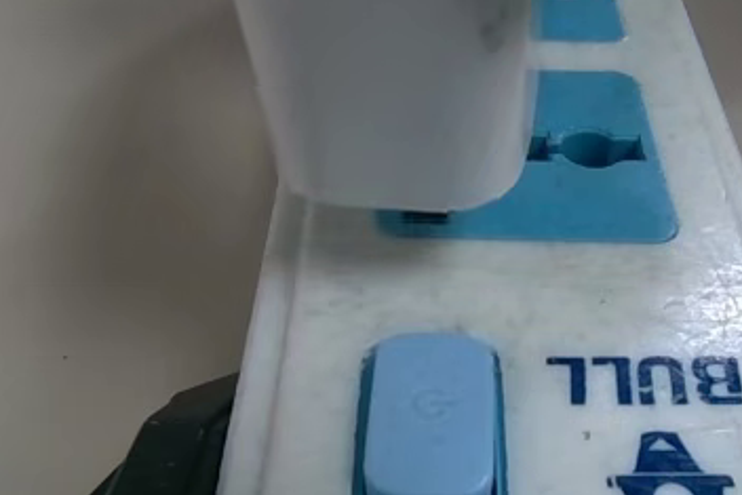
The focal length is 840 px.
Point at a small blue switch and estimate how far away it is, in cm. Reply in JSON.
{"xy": [433, 394], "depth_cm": 7.6}
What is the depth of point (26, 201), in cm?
14.0
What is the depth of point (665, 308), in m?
0.088
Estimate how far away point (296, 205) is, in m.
0.098
